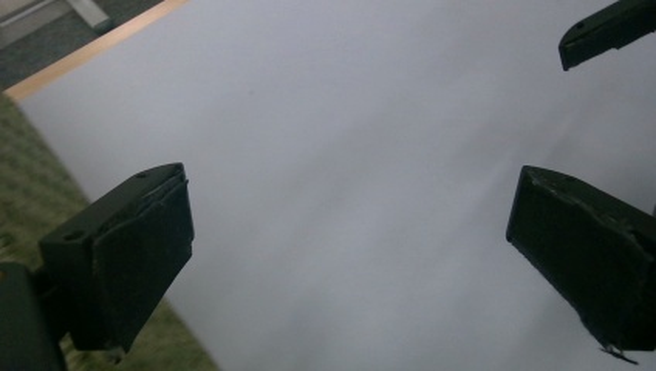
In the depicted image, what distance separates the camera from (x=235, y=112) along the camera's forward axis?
0.892 ft

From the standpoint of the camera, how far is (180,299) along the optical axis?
212 millimetres

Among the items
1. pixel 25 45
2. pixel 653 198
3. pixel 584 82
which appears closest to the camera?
pixel 653 198

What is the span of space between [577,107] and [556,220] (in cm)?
27.4

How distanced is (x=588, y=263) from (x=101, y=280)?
0.093m

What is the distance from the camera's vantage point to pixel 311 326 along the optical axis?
20.8 cm

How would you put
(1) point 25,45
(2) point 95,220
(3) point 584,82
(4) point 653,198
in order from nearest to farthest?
(2) point 95,220 → (4) point 653,198 → (3) point 584,82 → (1) point 25,45

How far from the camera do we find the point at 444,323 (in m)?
0.211

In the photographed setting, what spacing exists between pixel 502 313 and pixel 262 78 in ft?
0.829

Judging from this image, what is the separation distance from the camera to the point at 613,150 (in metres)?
0.264

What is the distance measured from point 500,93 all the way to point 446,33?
78mm

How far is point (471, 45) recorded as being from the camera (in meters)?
0.305

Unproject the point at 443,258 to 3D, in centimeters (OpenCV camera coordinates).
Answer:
(8.0, 5.1, 22.8)

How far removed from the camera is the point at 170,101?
0.903 ft

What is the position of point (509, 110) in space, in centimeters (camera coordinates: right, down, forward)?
(15.3, -6.2, 27.8)

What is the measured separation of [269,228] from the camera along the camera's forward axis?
23.4 cm

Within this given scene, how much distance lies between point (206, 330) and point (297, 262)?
69mm

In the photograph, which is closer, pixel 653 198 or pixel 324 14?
pixel 653 198

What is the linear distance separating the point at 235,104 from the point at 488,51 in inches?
9.05

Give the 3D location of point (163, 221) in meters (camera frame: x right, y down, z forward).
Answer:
(-0.039, 0.009, 0.079)

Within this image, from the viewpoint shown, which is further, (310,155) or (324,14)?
(324,14)

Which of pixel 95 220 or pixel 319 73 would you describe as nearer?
pixel 95 220

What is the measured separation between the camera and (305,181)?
248 mm
